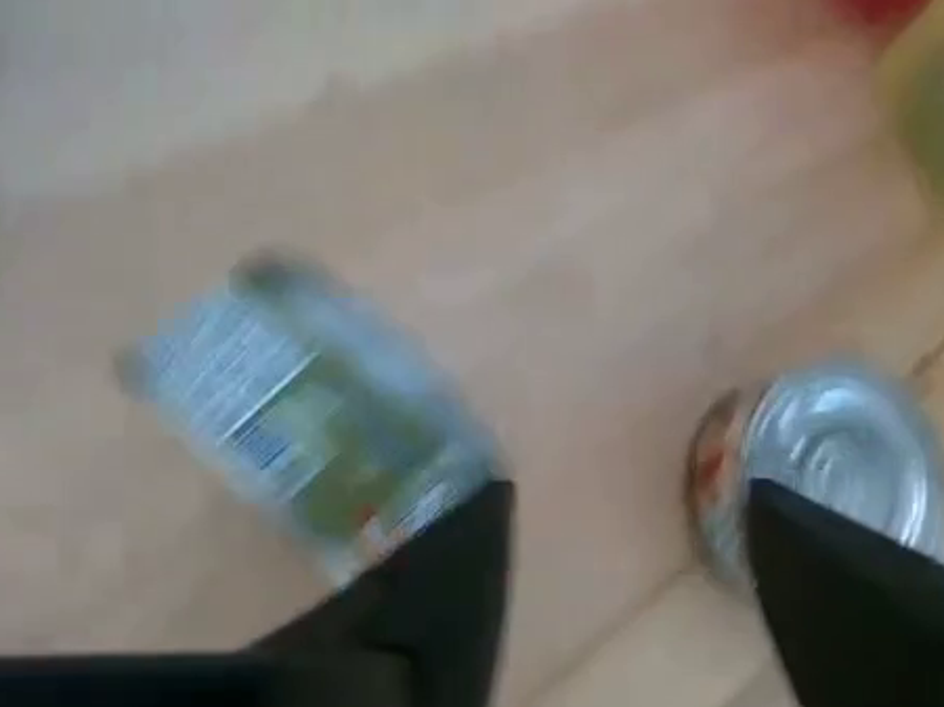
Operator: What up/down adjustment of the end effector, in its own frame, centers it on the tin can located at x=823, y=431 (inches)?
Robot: down by 1.5 inches
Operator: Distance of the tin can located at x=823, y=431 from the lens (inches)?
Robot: 9.1 inches
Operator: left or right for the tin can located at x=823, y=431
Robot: right
